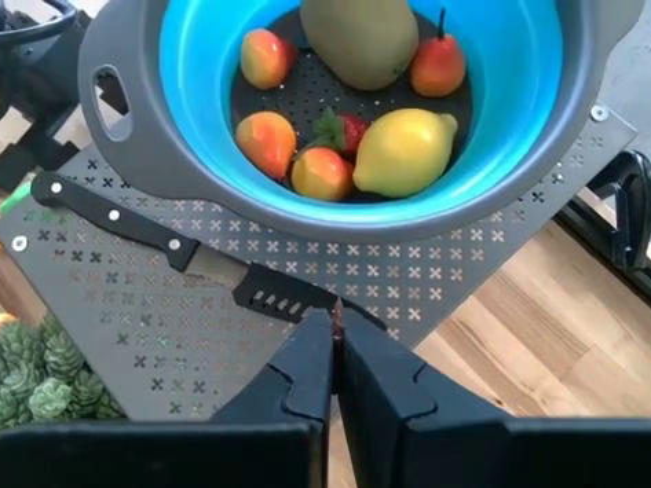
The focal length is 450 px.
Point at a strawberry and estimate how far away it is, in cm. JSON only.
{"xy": [339, 129], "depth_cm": 23.3}
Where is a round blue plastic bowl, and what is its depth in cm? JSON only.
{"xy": [498, 29], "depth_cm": 22.3}
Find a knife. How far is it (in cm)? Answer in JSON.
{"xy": [275, 294], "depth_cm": 23.8}
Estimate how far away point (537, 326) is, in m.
0.361
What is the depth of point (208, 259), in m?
0.244
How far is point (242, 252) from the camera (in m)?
0.248
